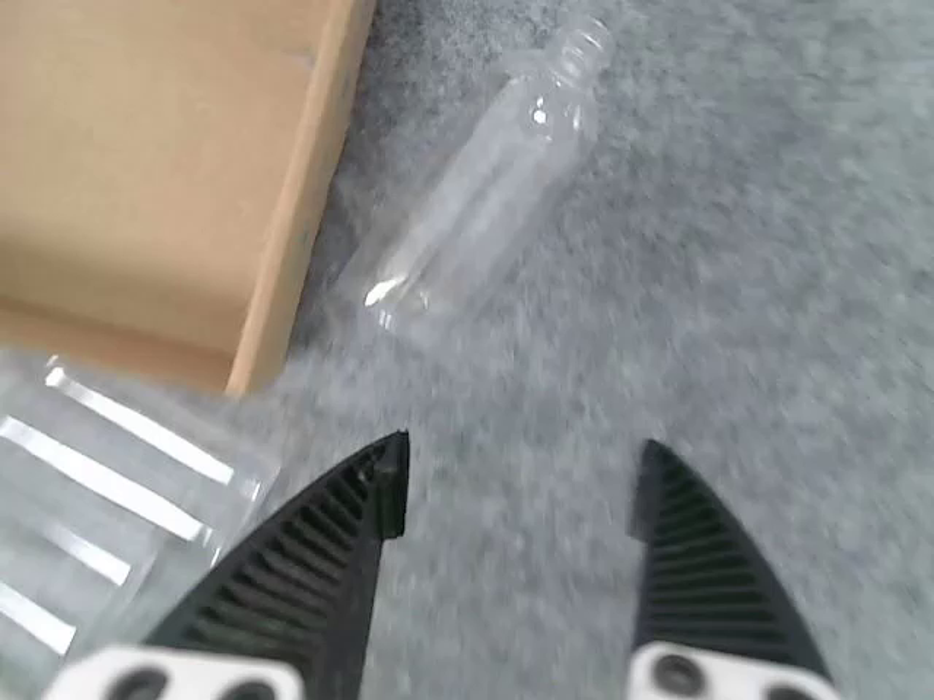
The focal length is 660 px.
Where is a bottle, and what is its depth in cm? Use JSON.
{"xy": [456, 244], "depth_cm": 23.8}
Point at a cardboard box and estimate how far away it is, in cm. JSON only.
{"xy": [172, 127], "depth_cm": 23.1}
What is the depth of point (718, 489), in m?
0.255
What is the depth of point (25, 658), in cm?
23.3
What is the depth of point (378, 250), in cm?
23.6
